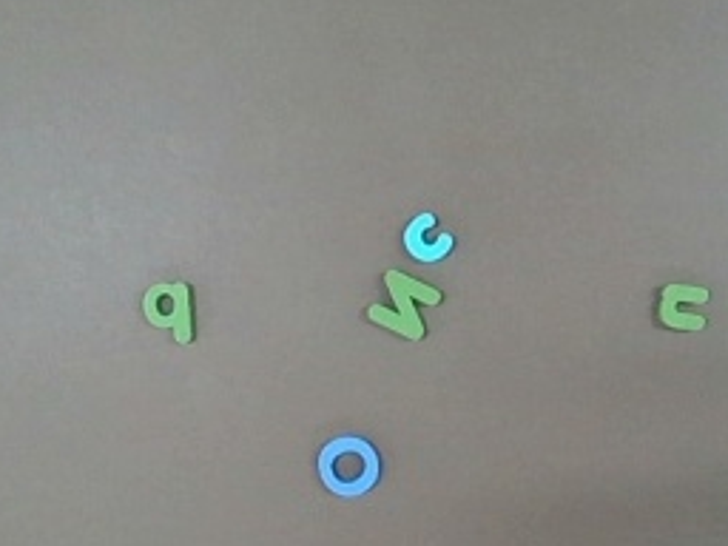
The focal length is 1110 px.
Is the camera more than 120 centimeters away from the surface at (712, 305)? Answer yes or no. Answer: no
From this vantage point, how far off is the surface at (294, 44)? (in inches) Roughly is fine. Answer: About 24 inches.
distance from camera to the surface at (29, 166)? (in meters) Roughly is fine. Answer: It's 0.61 meters away.
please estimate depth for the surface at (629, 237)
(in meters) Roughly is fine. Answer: Roughly 0.60 meters.
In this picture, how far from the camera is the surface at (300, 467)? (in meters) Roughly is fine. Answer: About 0.60 meters.
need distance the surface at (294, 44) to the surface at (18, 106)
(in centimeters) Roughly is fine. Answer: About 15 centimeters.
